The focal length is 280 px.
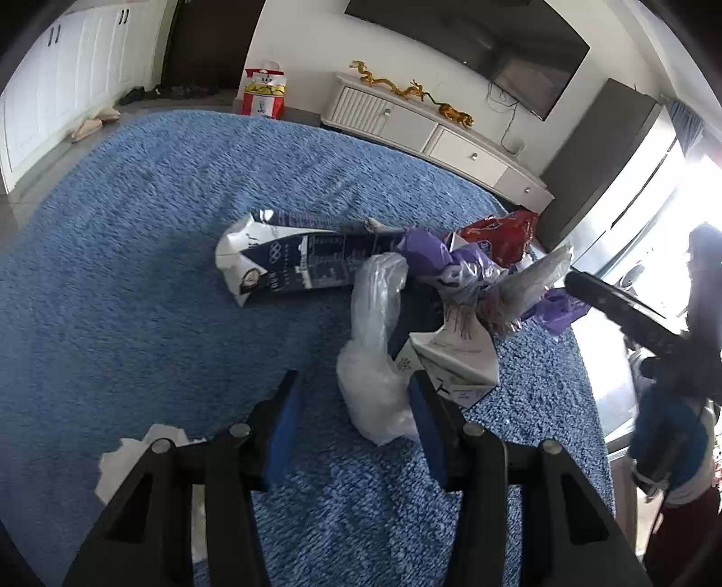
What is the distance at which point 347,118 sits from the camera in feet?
4.172

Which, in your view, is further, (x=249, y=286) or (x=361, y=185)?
(x=361, y=185)

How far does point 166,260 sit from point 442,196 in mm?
319

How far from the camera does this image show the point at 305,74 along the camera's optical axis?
122.1 centimetres

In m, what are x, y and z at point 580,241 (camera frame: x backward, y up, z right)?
(-1.627, 0.503, 1.771)

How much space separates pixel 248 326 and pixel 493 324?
14.1 centimetres

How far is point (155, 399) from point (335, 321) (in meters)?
0.113

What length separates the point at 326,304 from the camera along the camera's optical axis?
174 millimetres

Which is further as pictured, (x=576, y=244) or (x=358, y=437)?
(x=576, y=244)

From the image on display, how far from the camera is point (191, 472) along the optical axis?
0.198ft

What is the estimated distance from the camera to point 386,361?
124 mm

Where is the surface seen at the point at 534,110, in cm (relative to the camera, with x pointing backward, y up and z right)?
(-130.3, 138.9, 127.1)

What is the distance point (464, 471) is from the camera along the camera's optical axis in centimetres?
6.3

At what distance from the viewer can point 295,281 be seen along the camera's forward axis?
16.0cm

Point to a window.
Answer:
(650,235)

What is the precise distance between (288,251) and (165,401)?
4.15 inches

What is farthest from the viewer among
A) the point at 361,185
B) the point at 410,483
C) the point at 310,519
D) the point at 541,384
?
the point at 361,185

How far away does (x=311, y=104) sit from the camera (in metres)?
1.394
